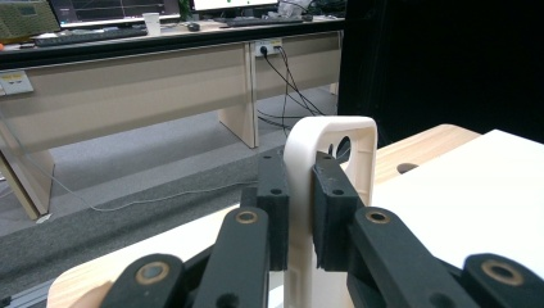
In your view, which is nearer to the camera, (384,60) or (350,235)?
(350,235)

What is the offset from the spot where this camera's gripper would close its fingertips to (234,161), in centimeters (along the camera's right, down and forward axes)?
(-24.0, 3.3, 160.6)

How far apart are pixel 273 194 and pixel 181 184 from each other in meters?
1.544

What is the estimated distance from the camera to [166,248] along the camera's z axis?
364 millimetres

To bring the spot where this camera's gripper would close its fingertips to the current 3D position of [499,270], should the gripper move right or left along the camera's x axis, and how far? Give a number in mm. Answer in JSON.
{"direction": "right", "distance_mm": 35}

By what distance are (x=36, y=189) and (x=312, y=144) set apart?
5.511 feet

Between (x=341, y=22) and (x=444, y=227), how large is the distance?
1170mm

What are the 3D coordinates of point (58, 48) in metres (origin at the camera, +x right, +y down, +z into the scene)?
(-0.581, -0.290, 0.752)

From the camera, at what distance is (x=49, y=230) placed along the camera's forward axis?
1.272m

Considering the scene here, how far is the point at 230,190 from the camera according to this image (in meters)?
1.480

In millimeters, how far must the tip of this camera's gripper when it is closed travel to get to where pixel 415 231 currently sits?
306

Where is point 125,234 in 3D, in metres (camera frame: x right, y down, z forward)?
(-0.656, 0.357, 1.241)

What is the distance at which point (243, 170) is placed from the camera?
5.365ft

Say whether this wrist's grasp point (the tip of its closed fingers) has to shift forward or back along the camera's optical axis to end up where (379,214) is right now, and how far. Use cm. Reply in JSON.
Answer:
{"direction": "back", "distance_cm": 4.1}

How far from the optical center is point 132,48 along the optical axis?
32.92 inches

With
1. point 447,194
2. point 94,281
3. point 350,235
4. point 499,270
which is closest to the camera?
point 499,270

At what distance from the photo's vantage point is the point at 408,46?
122.6 cm

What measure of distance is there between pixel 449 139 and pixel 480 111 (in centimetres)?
65.1

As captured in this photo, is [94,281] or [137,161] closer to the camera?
[94,281]

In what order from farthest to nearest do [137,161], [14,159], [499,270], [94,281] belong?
[137,161]
[14,159]
[94,281]
[499,270]

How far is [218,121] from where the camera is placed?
2209 millimetres

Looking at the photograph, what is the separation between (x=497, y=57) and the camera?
38.09 inches

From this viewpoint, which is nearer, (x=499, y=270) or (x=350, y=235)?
(x=499, y=270)

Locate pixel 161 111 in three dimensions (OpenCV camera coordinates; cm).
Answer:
(-57.0, -22.4, 143.2)

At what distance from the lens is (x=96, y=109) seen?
127.2 centimetres

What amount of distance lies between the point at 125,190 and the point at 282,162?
1619 mm

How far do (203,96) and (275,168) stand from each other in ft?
4.919
